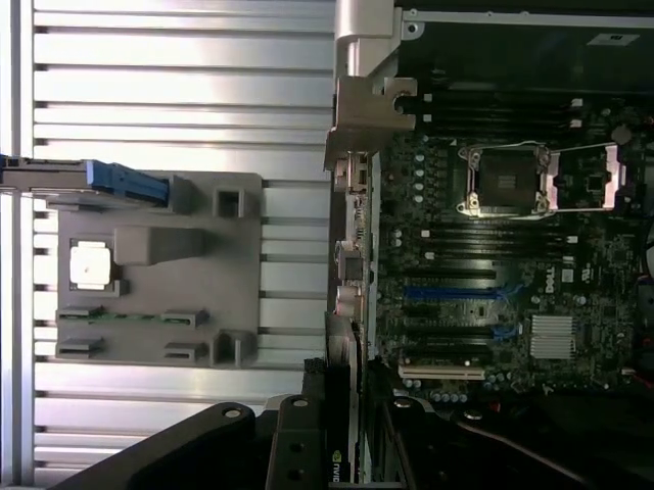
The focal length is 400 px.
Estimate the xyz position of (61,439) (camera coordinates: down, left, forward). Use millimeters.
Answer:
(212, 295, 445)

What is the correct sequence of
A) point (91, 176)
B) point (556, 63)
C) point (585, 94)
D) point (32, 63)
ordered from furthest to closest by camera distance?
point (32, 63) > point (585, 94) > point (556, 63) > point (91, 176)

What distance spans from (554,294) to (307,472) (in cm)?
41.4

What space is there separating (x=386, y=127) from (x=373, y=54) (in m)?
0.17

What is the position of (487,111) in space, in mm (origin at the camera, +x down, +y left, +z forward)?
(-140, -164, 405)

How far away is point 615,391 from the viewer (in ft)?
1.36

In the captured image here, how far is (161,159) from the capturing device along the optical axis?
432 mm

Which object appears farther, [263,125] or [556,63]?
[263,125]

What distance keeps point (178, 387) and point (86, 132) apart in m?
0.30

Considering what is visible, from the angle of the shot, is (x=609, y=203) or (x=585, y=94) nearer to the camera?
(x=609, y=203)

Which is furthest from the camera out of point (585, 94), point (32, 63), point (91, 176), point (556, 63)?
point (32, 63)

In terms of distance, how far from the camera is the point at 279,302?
434 mm

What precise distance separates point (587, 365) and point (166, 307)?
44.7 centimetres

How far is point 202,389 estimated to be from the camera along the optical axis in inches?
17.27

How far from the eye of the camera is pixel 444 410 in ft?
1.35

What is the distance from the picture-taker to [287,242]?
43.3 cm

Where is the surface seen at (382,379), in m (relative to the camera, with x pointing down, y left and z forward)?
(0.043, -0.019, 0.133)

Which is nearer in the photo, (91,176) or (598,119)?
(91,176)

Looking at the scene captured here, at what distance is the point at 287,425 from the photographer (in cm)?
9.4

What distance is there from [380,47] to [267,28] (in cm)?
21.5

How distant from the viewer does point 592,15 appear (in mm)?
259

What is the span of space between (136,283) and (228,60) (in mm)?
258

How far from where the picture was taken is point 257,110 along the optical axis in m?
0.43
